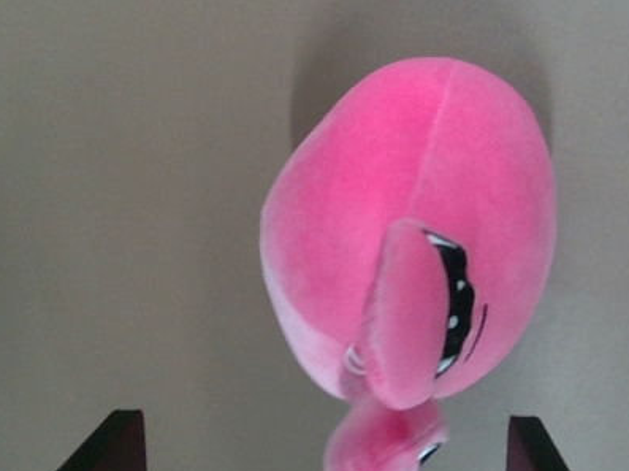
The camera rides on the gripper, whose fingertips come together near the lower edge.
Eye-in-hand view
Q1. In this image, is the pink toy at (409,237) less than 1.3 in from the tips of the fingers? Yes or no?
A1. No.

